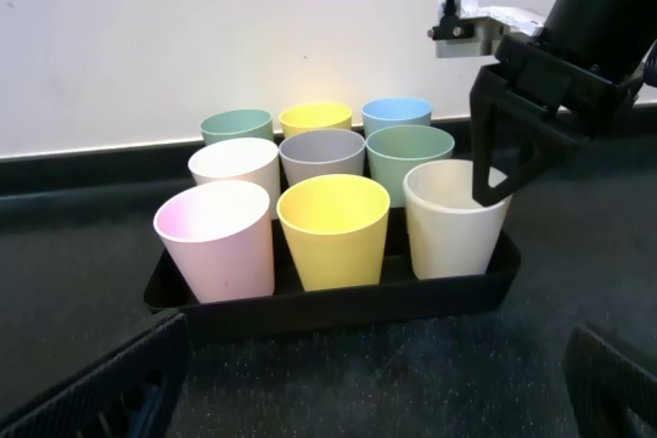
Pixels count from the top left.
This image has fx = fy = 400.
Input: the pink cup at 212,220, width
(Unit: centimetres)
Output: 6 cm
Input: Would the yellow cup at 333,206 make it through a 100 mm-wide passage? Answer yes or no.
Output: yes
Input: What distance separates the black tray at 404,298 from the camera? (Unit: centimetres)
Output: 27 cm
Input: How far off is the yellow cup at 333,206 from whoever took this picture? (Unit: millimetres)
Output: 295 mm
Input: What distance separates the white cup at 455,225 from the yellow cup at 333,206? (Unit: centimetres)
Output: 9 cm
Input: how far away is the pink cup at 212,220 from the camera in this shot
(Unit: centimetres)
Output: 29 cm
